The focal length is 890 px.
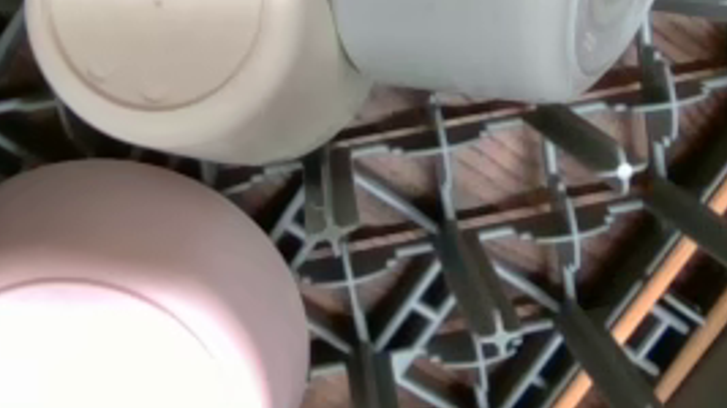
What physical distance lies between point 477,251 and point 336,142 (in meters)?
0.058

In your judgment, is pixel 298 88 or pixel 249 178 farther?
pixel 249 178

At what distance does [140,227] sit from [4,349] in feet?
0.140

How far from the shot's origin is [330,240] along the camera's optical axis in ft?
0.908

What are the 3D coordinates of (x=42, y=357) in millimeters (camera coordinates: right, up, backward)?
(-77, -37, -218)

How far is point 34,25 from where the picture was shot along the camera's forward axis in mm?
177

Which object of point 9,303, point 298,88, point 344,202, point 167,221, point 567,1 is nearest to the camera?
point 567,1

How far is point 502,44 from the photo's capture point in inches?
7.09

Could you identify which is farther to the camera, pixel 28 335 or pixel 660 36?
pixel 660 36

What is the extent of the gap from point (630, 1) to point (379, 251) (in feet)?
0.431

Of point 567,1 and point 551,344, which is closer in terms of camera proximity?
point 567,1

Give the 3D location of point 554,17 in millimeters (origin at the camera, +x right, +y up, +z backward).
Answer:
(38, 37, -173)

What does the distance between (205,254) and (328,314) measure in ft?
0.286

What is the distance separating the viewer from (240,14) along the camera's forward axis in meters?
0.173

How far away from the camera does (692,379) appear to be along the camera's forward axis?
31.2 centimetres

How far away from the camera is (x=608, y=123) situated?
301mm

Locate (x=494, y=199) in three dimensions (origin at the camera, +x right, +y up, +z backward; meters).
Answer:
(0.045, 0.002, -0.306)

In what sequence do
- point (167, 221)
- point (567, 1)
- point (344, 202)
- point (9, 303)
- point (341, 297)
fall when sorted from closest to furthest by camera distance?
point (567, 1) < point (9, 303) < point (167, 221) < point (344, 202) < point (341, 297)

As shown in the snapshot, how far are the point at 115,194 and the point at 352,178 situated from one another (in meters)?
0.076

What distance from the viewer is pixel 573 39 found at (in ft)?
0.596

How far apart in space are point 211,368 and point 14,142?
0.117 metres

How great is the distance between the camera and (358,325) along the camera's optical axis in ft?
1.013

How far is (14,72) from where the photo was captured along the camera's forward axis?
0.282m
